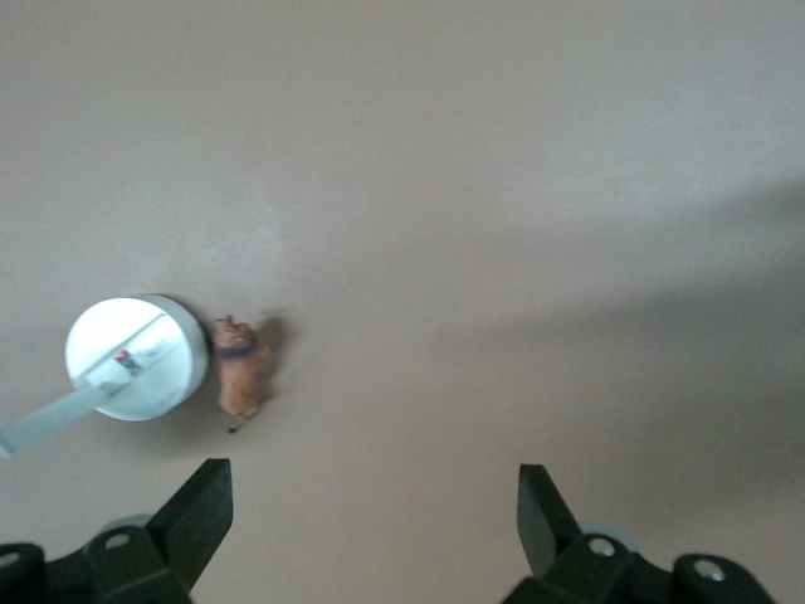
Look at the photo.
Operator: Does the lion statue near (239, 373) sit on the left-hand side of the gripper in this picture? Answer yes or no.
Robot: yes
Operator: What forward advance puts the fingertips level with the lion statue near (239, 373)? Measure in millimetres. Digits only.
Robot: 261
